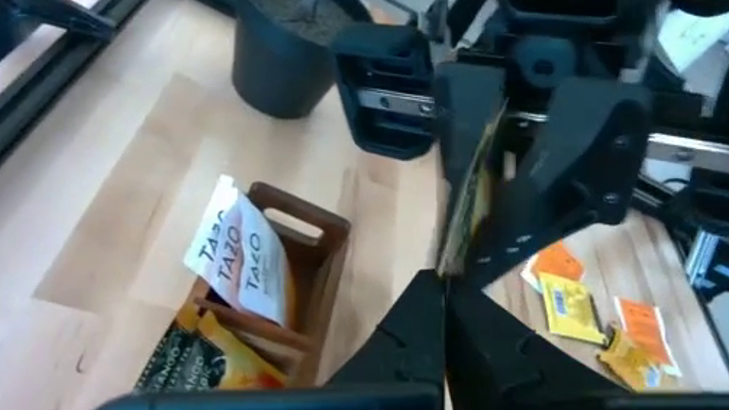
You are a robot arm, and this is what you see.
Point [292, 5] is how far from the camera? Reply in plain English. -> Approximately 40.3 cm.
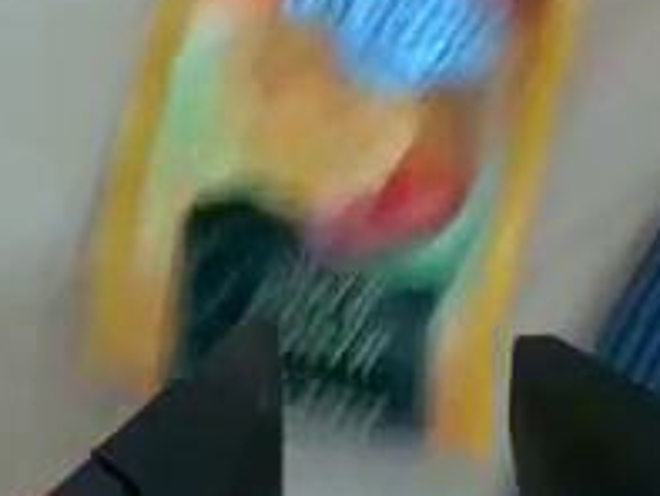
Point [423, 206] is how far from the camera? Reply in plain English. -> Approximately 16.5 cm.
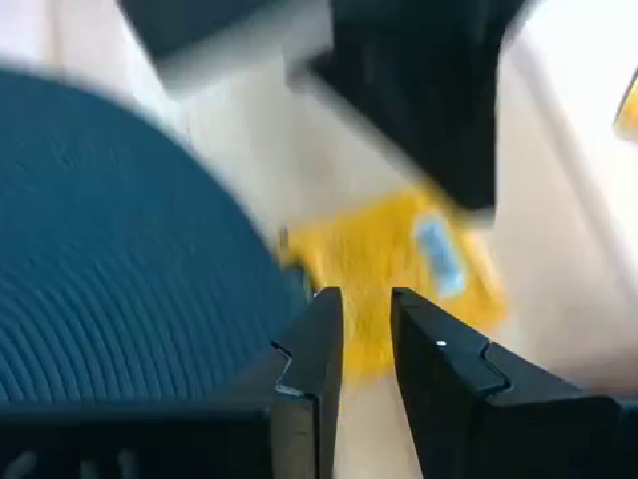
Point [608, 202] is how far from the camera? Reply in plain English. -> Approximately 17.3 cm.
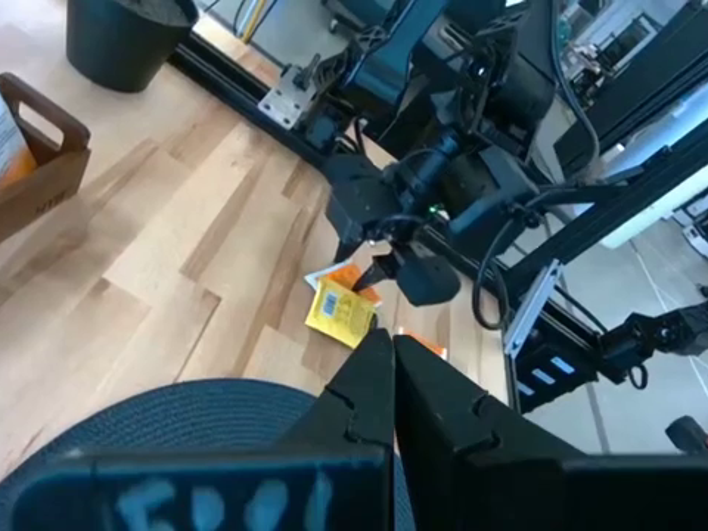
Point [580, 226] is how far from the camera? Reply in plain English. -> Approximately 64.0 cm.
